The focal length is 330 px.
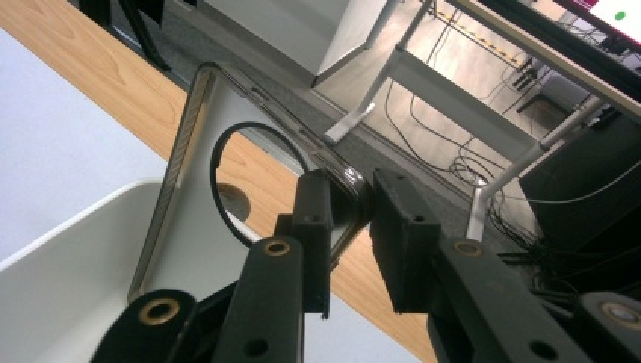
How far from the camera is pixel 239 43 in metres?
1.727

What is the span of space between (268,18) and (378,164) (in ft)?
2.929

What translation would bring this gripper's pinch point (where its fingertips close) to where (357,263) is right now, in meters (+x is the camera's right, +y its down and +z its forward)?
(0.027, 0.073, 0.202)

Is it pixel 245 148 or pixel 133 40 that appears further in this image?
pixel 133 40

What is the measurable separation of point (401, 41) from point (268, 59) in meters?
0.689

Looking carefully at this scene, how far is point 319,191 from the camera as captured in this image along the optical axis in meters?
0.093

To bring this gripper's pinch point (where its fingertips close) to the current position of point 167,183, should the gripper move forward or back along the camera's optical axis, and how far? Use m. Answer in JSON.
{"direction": "forward", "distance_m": 0.036}

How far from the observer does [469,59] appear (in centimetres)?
313.9

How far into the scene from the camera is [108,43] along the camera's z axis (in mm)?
377

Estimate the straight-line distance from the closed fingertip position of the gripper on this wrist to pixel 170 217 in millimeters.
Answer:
99

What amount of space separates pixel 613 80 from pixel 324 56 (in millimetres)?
1155

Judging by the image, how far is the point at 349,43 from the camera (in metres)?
1.870

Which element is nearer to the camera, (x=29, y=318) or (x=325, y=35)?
(x=29, y=318)

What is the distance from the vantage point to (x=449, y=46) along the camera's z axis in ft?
10.373

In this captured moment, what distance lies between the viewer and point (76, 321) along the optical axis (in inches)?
7.04

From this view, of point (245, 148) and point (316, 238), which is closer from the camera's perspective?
point (316, 238)

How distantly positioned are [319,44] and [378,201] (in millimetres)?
1621

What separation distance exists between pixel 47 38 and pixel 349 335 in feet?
1.375

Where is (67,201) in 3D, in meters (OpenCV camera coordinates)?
(-0.175, 0.015, 0.225)

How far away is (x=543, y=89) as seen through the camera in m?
2.645

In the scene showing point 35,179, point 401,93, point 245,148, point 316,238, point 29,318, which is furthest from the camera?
point 401,93

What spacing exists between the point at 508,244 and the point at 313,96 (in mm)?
1180

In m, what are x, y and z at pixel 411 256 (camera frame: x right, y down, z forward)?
(0.021, 0.017, 0.076)

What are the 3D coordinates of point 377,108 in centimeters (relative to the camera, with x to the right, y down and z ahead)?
(31.9, -40.5, 183.0)

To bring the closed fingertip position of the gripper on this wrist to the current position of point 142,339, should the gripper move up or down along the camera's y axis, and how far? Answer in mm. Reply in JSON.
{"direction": "down", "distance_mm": 18}

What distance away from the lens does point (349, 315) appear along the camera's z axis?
0.836 ft

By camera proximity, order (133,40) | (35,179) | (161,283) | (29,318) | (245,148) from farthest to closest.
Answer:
(133,40), (245,148), (35,179), (161,283), (29,318)
